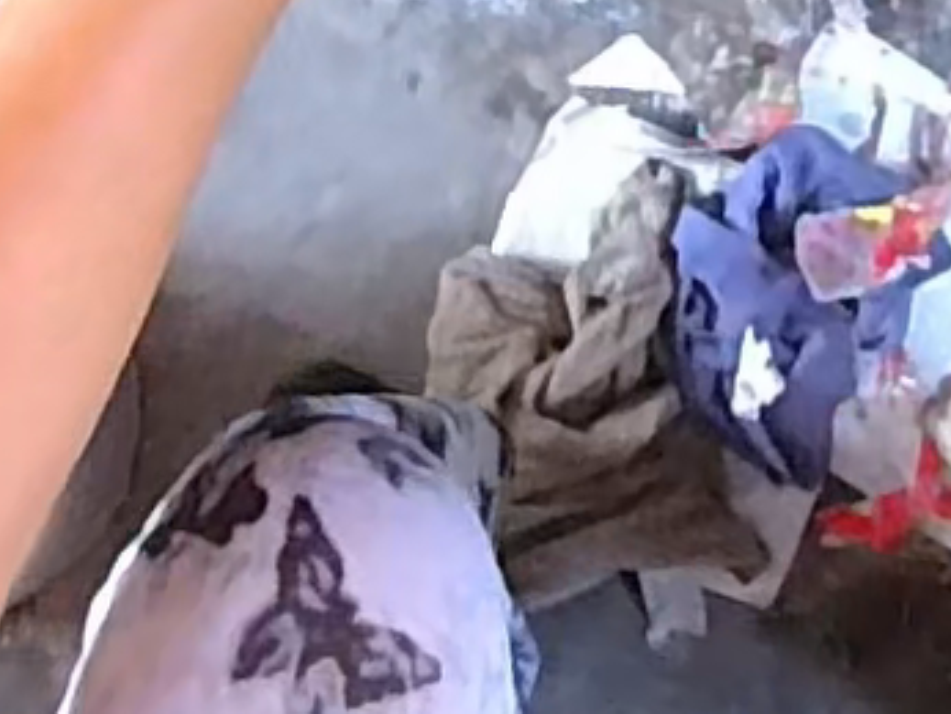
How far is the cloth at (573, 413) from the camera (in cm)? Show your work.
Edge pixels: (643, 164), (737, 575)
Real size ~ 21.4 cm
Apparent size = sqrt((737 - 643)**2 + (575 - 164)**2) = 422 px
Focal length ~ 1600 px
Depth = focal length * real size / apparent size = 1600 * 21.4 / 422 = 81.1 cm
